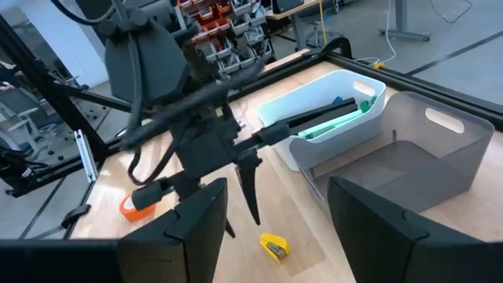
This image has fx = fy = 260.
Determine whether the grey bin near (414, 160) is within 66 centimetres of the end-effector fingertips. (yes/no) Yes
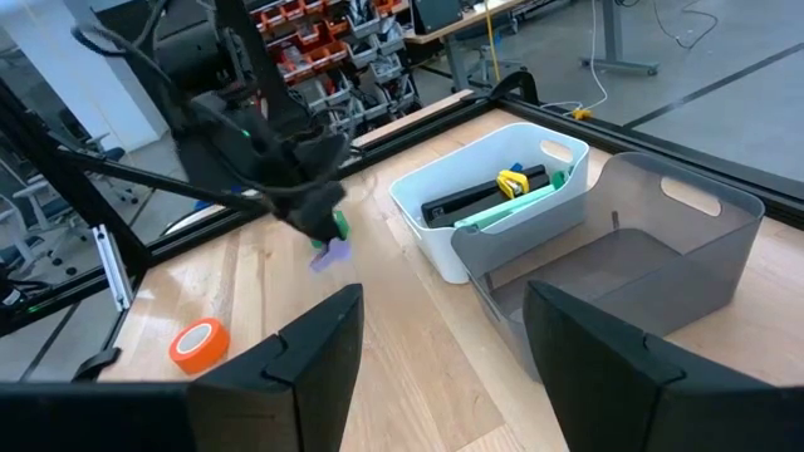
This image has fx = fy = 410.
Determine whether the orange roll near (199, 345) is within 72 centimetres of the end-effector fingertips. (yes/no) Yes
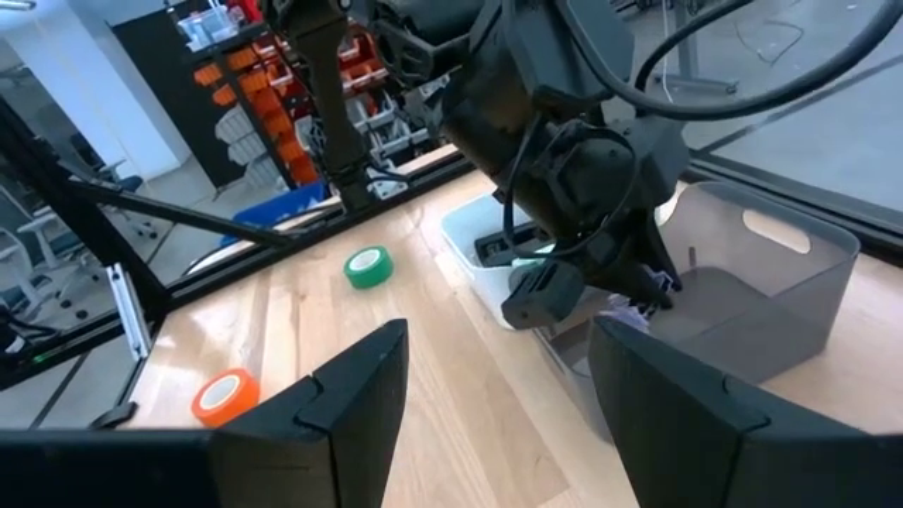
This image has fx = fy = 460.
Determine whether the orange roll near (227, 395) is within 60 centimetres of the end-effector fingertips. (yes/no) Yes
